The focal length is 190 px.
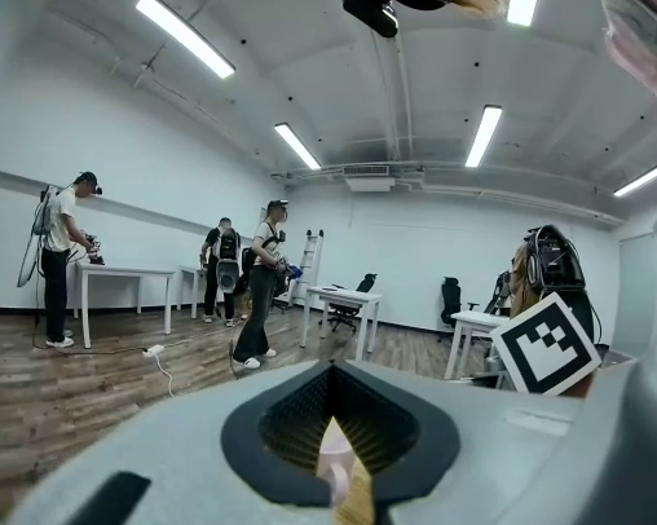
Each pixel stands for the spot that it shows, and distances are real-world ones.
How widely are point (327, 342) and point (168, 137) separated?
3.689 meters

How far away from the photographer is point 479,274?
3.150m

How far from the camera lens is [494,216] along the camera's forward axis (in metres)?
3.119

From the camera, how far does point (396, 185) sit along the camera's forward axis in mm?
3893

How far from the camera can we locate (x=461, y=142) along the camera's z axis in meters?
2.704

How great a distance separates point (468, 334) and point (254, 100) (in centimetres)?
404.0

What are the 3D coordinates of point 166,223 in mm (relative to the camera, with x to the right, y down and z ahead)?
(-2357, -587, 2324)

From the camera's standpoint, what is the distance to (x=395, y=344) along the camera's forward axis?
8.907 ft

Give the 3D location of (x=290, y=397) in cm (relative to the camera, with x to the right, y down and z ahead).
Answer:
(-1.5, 5.4, 6.8)

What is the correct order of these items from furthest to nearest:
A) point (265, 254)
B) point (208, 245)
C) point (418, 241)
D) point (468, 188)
point (418, 241), point (468, 188), point (208, 245), point (265, 254)

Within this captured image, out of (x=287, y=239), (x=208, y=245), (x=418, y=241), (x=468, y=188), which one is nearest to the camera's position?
(x=208, y=245)

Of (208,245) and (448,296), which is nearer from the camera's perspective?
(208,245)

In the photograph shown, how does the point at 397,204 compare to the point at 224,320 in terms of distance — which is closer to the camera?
the point at 224,320

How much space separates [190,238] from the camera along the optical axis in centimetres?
274.6

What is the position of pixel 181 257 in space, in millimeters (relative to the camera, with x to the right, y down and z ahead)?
(-2302, -79, 2632)

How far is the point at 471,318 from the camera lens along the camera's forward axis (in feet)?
4.182

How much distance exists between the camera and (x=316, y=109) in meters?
2.549

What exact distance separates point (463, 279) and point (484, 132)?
2.525 meters

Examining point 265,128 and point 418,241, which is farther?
point 418,241

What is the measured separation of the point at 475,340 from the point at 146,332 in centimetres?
478.2

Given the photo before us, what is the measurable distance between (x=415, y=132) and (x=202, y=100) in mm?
3384

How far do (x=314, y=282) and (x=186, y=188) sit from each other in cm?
301.3

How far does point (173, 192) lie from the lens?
2.329m
